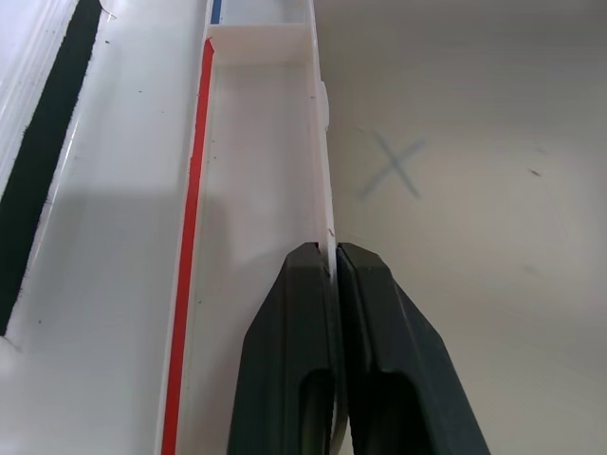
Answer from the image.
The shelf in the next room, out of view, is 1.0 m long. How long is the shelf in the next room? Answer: 1.0 m
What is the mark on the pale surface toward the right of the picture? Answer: A faint bluish X
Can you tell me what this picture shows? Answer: A dark gripper is closed around the thin edge of a white tray or box with a red stripe, beside a pale surface marked with an X.
The faint blue cross at (394, 162) is how far from the camera? Tell me briefly. Answer: Estimated at 4.6 inches.
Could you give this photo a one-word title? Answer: Grip
